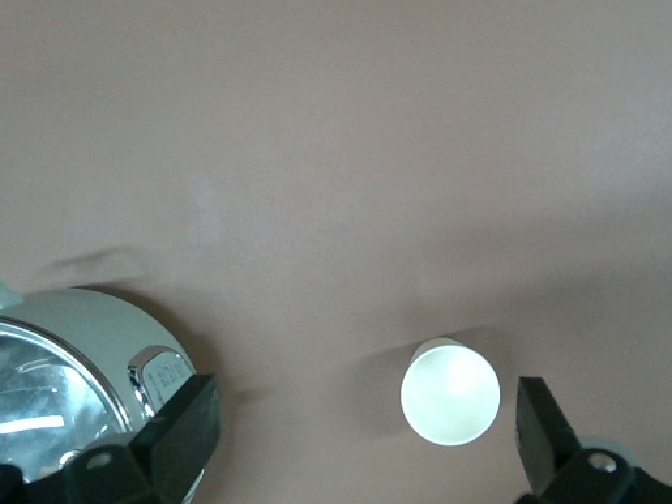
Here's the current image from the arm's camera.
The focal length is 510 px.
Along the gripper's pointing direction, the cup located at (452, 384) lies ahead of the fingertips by 0.224 m.
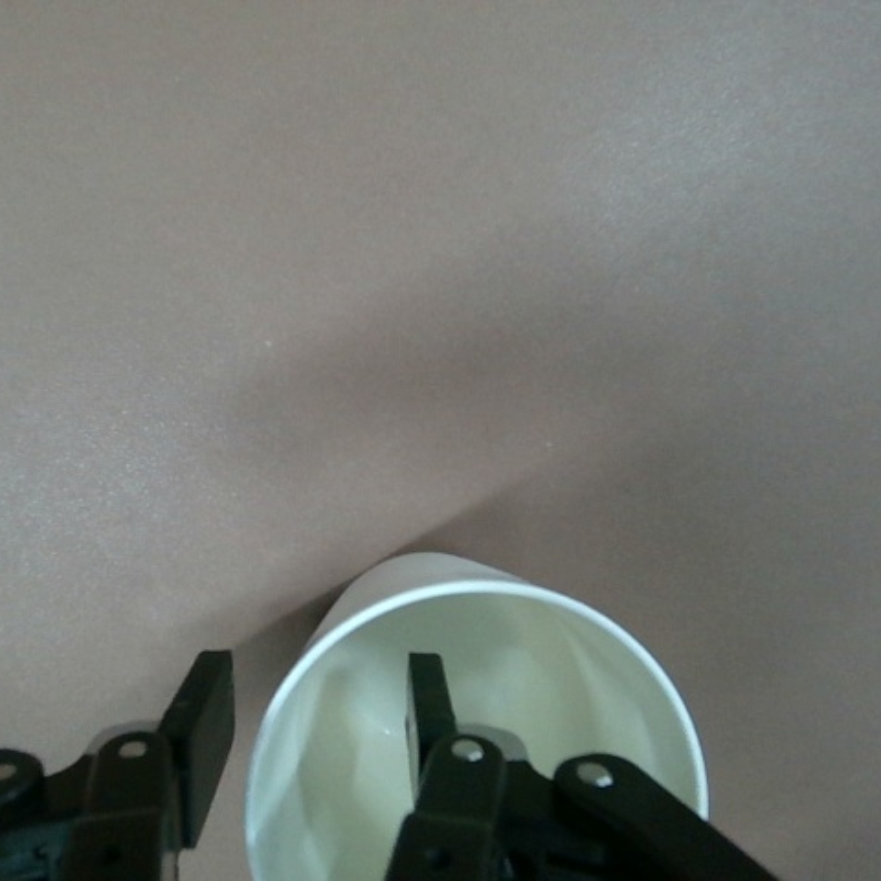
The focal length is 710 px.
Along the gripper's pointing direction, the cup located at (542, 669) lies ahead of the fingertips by 0.025 m.
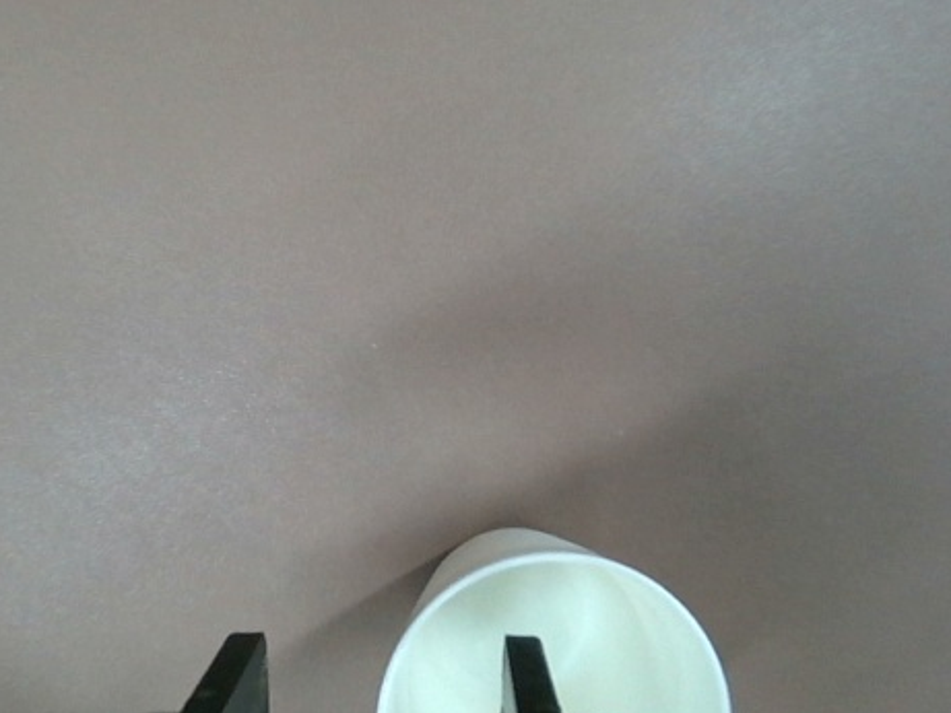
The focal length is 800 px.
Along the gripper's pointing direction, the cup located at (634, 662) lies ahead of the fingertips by 0.056 m.
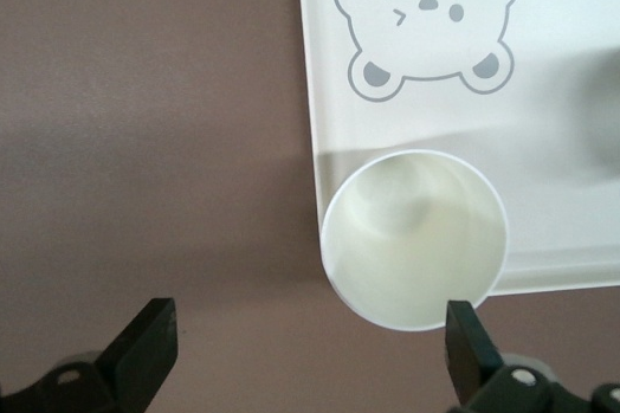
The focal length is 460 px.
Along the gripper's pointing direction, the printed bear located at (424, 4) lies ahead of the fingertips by 0.101 m.
